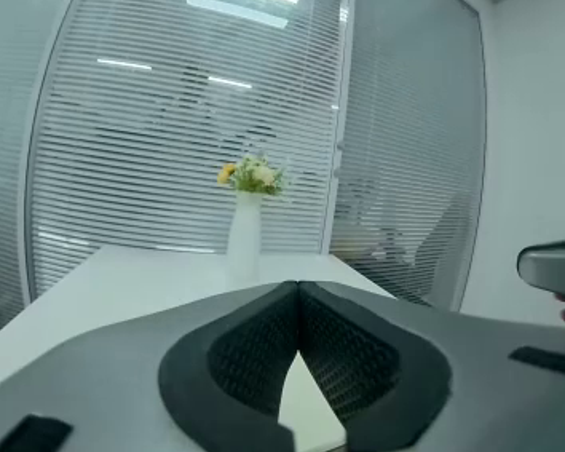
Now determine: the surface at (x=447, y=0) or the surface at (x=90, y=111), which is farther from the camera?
The surface at (x=447, y=0).
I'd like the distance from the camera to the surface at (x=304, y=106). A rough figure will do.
0.77 m.
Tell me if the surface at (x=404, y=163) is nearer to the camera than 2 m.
Yes.
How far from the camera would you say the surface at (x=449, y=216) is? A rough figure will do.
1.14 m.
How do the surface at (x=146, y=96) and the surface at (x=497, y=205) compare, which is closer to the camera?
The surface at (x=146, y=96).
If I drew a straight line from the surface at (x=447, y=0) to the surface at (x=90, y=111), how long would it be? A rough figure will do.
1.91 m.
